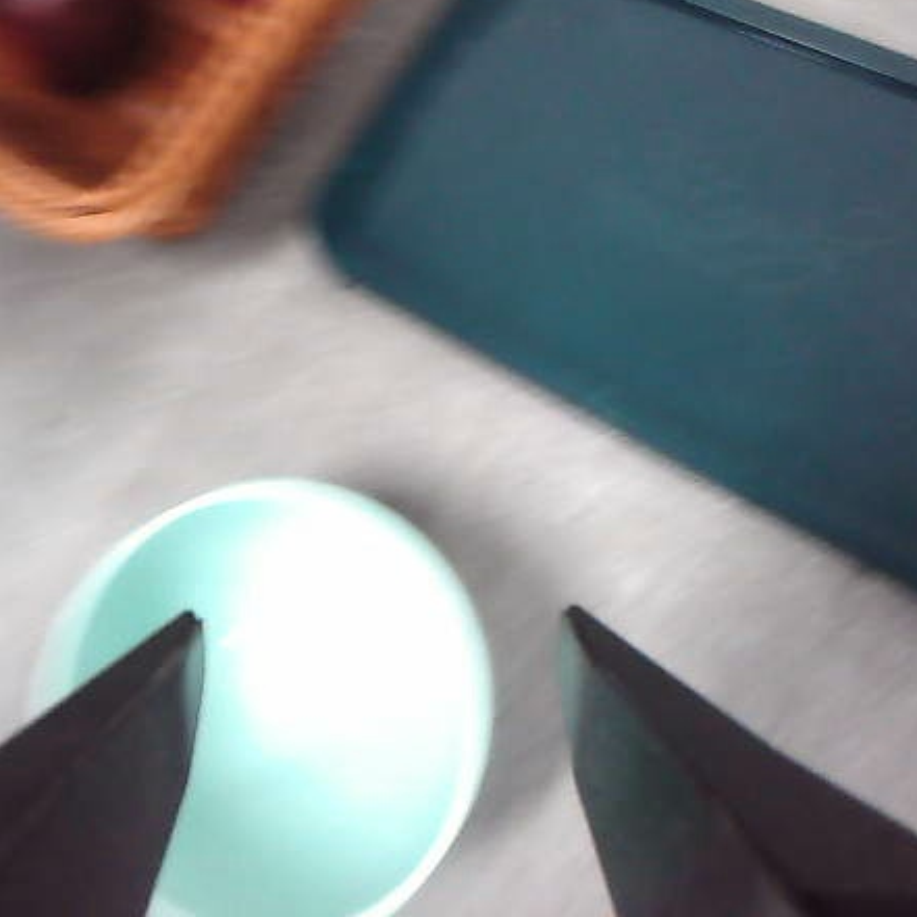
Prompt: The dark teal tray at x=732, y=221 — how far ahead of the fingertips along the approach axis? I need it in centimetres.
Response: Looks like 20.8 centimetres.

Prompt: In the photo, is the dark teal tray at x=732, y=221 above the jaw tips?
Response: Yes.

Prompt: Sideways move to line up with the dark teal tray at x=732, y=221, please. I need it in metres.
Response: Best guess: 0.117 metres right.

